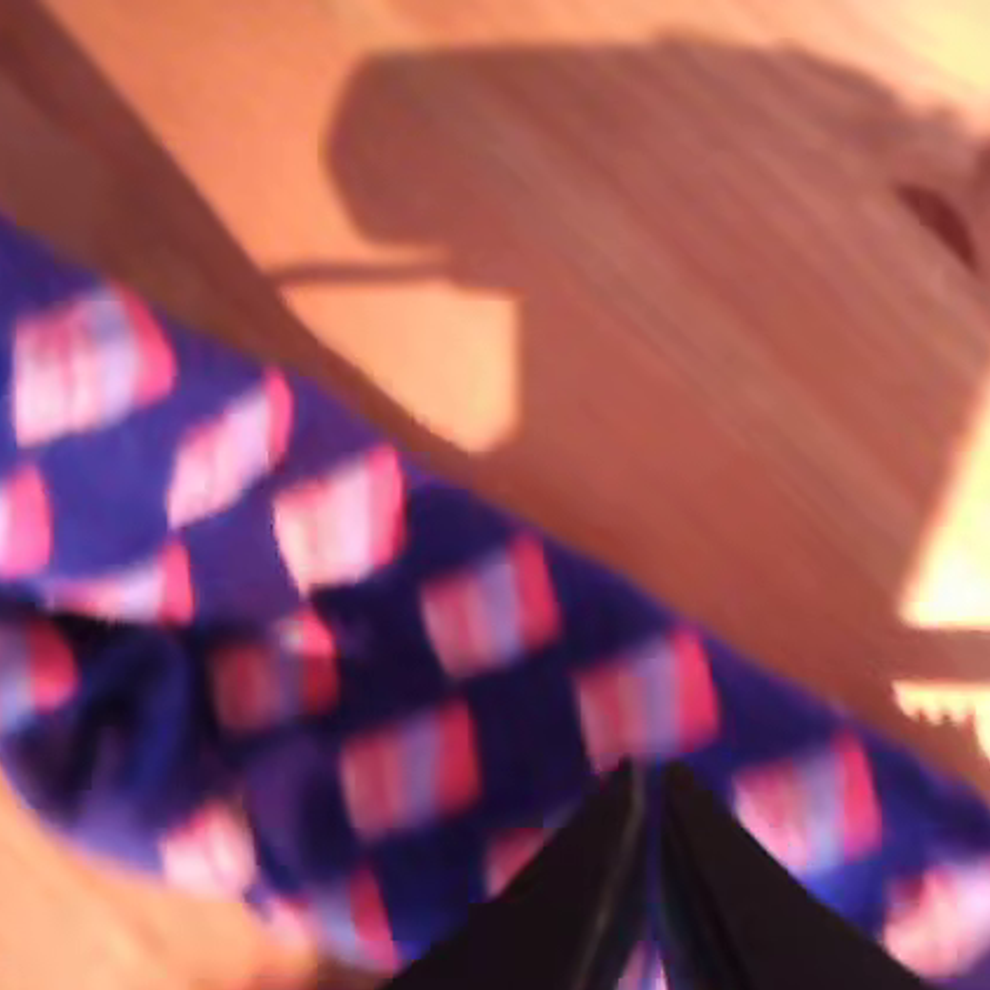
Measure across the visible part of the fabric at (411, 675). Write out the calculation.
Actual size ≈ 7.3 cm
Edges: (268, 921), (505, 515)
Apparent size = sqrt((505 - 268)^2 + (921 - 515)^2) = 470 px
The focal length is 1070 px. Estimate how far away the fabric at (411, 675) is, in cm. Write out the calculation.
Distance from the camera = focal length * actual size / apparent size = 1070 * 7.3 / 470 = 16.6 cm
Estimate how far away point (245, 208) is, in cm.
18.3
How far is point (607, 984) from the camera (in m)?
0.09
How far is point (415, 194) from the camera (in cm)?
18.1
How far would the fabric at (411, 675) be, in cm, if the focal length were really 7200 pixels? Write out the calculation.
Distance from the camera = focal length * actual size / apparent size = 7200 * 7.3 / 470 = 111.8 cm
